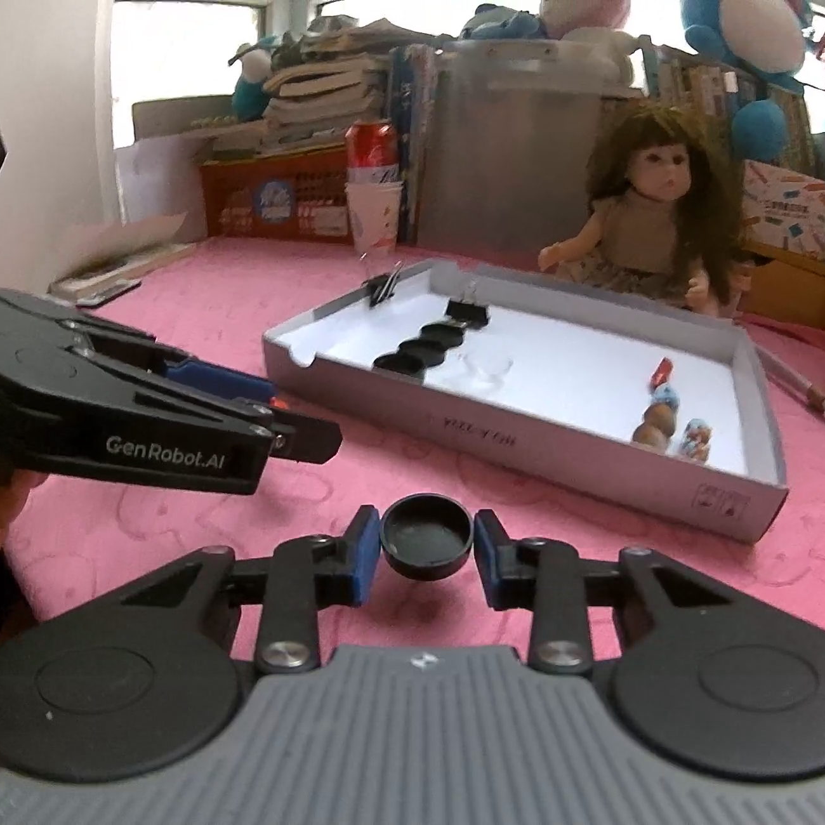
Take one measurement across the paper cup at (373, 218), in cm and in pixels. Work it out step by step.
True size ≈ 6.4 cm
Opposite edges: (349, 219), (398, 218)
Size in pixels = √((398 - 349)² + (219 - 218)²) = 49 px
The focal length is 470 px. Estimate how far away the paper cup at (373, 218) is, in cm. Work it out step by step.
Distance from the camera = focal length · true size / size in pixels = 470 · 6.4 / 49 = 61.4 cm
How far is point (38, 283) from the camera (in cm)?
54.8
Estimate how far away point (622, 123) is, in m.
0.381
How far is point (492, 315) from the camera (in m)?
0.415
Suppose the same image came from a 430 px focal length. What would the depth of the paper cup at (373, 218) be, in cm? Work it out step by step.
Distance from the camera = focal length · true size / size in pixels = 430 · 6.4 / 49 = 56.2 cm
